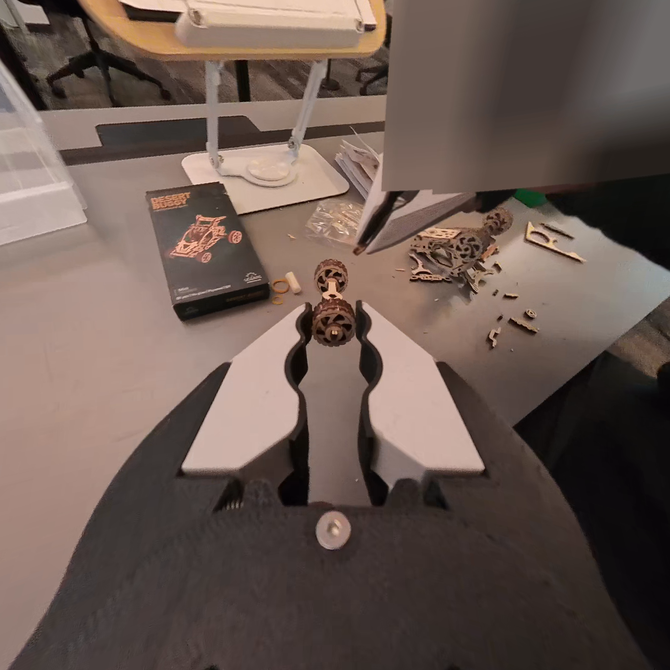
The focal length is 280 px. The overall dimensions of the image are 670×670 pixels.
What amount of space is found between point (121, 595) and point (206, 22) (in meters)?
0.381

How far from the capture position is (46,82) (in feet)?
5.956

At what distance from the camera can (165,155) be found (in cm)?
43.9

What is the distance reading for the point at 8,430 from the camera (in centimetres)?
20.7

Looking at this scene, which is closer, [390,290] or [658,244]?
[658,244]

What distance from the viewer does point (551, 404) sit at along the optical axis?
286mm

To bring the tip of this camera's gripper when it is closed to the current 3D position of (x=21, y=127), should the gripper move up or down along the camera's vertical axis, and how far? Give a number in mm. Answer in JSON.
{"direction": "up", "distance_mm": 293}

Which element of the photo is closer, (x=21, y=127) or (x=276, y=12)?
(x=276, y=12)

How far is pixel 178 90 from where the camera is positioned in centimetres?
216.8

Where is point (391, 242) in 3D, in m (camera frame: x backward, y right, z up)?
(-0.166, 0.033, 0.055)

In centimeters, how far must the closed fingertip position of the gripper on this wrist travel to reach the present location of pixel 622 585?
24.1

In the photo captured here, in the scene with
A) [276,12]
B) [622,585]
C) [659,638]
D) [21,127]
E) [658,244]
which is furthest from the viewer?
[21,127]

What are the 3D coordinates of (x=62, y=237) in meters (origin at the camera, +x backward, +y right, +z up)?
(-0.317, -0.307, 0.110)

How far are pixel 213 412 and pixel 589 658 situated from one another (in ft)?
0.263

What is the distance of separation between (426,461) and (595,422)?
12.64 inches

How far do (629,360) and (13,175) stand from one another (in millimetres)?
1985

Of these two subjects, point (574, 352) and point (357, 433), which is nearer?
point (357, 433)

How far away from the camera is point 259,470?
0.065 m

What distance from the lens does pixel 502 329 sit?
33.3 centimetres

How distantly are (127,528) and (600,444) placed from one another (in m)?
0.346

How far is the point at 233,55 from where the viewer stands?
11.10 inches

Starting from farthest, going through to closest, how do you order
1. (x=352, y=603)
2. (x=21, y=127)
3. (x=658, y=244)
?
(x=21, y=127) > (x=658, y=244) > (x=352, y=603)

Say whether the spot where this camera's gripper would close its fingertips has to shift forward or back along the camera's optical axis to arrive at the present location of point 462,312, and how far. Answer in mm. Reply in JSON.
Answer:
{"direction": "forward", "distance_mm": 188}

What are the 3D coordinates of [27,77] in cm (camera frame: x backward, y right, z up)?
(-129.5, -141.6, 118.8)

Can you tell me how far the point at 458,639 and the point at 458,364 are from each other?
0.282m

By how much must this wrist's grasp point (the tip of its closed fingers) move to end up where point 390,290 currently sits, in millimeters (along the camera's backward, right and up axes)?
(-192, 68, 39)

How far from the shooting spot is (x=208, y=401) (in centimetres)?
7.9
